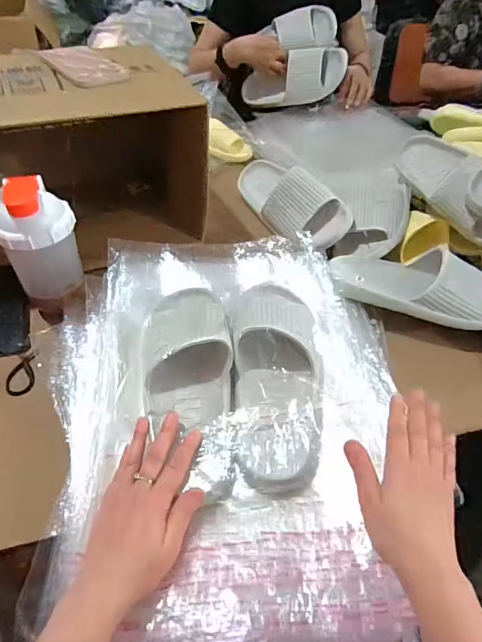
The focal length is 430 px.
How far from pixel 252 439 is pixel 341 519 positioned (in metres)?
0.12

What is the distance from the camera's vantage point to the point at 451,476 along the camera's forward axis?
412 millimetres

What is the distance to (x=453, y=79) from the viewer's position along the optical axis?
1406 mm

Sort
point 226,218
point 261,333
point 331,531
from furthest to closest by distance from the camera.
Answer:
point 226,218 > point 261,333 > point 331,531

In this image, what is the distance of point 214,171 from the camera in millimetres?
985

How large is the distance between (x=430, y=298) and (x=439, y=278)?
3.4 cm

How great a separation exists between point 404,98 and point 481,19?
1.218ft

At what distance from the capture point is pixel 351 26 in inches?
53.91

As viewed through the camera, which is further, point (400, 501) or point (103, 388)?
point (103, 388)

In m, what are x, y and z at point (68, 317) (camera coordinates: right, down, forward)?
(-0.236, -0.005, 0.592)

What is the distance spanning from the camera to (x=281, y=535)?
416mm

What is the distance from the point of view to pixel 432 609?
1.102 ft

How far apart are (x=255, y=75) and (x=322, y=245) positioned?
0.71 meters

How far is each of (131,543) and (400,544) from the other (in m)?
0.23

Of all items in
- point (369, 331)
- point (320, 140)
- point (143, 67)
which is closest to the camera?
point (369, 331)

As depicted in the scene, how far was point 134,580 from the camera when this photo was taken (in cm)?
37.0

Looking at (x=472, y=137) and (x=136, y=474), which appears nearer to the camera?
(x=136, y=474)

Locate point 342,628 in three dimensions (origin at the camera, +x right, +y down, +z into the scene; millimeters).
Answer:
(90, 272, 383)

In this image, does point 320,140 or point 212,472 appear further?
point 320,140

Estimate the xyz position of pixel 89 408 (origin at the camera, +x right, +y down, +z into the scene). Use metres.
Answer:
(-0.175, 0.102, 0.501)

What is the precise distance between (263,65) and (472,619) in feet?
4.08

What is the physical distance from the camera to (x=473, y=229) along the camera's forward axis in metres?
0.69

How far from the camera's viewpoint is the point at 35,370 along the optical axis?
571 millimetres
